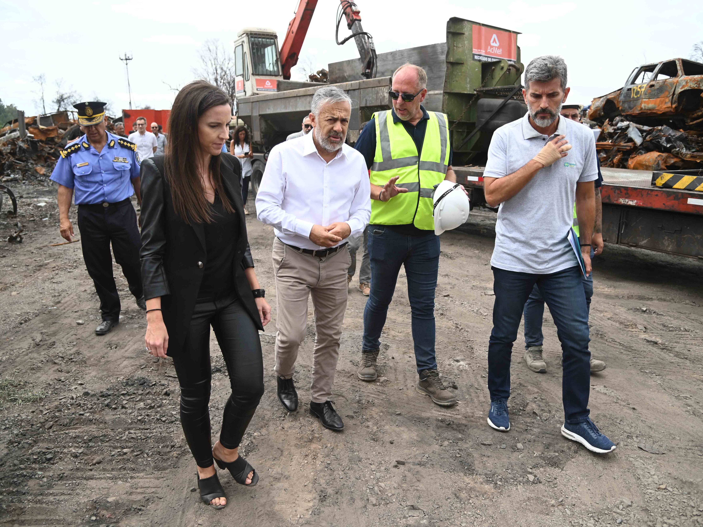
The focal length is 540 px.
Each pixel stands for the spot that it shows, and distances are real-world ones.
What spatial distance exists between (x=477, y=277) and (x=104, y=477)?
4.76m

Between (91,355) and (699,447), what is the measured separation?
170 inches

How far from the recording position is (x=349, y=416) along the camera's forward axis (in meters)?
3.37

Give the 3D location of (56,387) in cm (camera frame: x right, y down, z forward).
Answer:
(-208, 88, 383)

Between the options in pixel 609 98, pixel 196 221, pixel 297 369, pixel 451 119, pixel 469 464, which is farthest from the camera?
pixel 609 98

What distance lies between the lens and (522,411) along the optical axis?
11.1 ft

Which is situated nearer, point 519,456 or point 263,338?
point 519,456

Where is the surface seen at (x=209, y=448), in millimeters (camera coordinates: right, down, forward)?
(-666, 867, 2529)

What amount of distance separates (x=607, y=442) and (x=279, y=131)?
10558 millimetres

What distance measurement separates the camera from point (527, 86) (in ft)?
9.19

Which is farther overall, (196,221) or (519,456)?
(519,456)

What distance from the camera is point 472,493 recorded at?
262cm

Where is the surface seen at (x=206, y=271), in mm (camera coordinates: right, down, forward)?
(-628, 34, 2341)

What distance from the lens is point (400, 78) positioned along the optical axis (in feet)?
10.7

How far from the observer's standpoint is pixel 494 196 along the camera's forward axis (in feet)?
9.58

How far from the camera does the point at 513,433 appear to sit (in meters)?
3.15

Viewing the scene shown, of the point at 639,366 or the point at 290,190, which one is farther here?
the point at 639,366

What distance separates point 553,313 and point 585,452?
79 cm

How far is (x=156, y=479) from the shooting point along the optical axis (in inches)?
109

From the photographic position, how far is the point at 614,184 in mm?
6044

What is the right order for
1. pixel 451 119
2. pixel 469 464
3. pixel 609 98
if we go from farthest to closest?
1. pixel 609 98
2. pixel 451 119
3. pixel 469 464

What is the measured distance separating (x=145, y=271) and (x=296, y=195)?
0.99m

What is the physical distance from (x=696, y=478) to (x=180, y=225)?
2.80 meters
